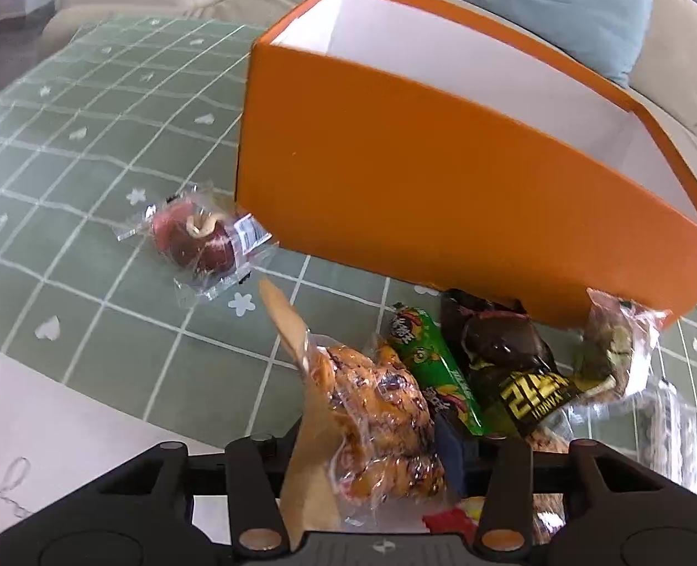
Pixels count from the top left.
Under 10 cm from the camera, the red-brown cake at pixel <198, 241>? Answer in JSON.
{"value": false}
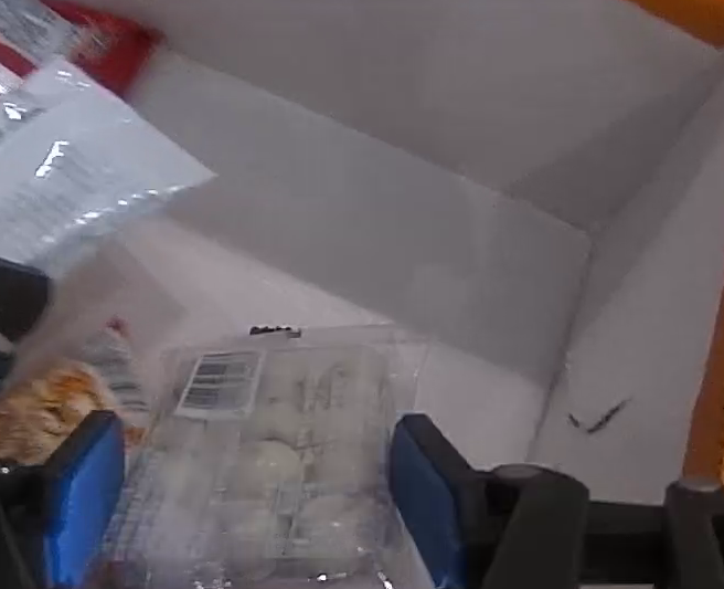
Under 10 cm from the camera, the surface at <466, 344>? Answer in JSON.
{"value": false}
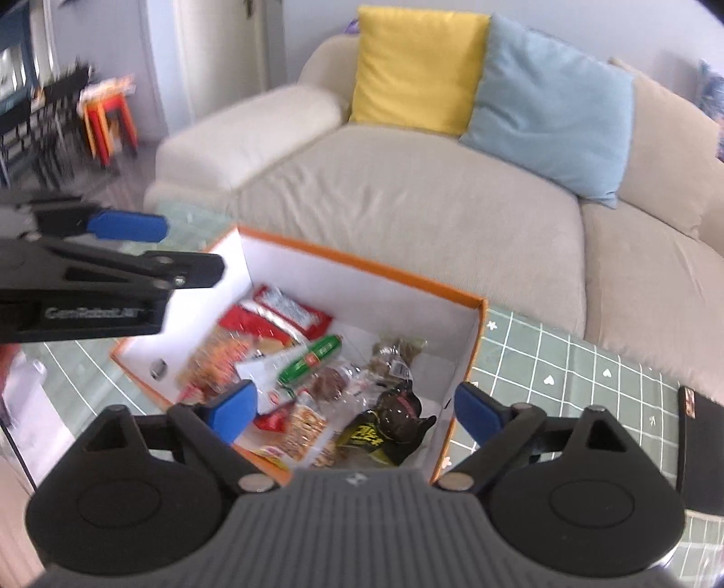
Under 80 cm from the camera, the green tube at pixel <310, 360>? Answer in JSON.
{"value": true}
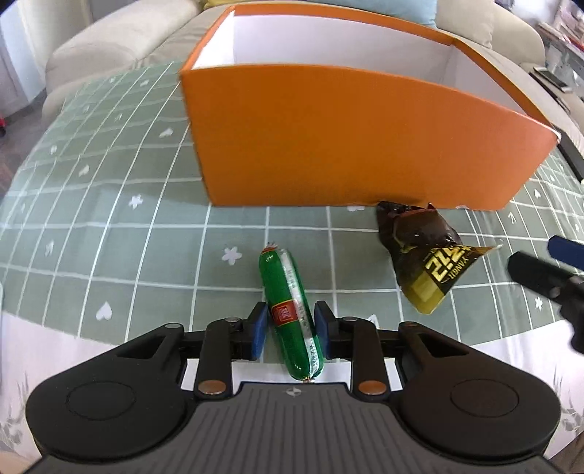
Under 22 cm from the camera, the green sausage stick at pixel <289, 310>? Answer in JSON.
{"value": true}
